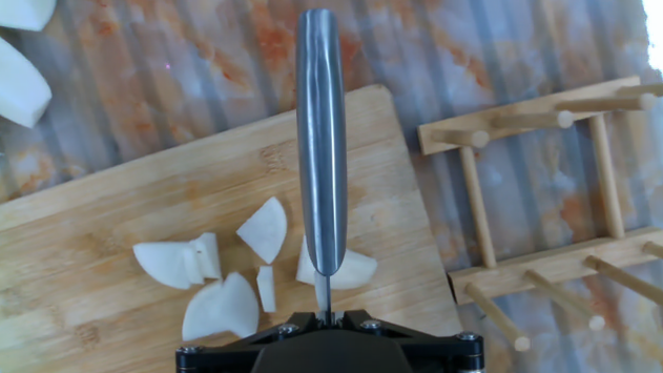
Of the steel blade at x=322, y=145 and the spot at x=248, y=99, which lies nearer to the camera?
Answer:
steel blade at x=322, y=145
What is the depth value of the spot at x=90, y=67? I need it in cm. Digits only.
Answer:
34.1
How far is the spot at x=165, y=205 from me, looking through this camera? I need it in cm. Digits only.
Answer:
33.5
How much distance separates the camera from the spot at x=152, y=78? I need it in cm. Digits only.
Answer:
34.2
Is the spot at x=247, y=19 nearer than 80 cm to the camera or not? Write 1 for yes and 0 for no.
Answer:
1
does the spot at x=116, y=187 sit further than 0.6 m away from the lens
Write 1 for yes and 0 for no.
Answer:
0
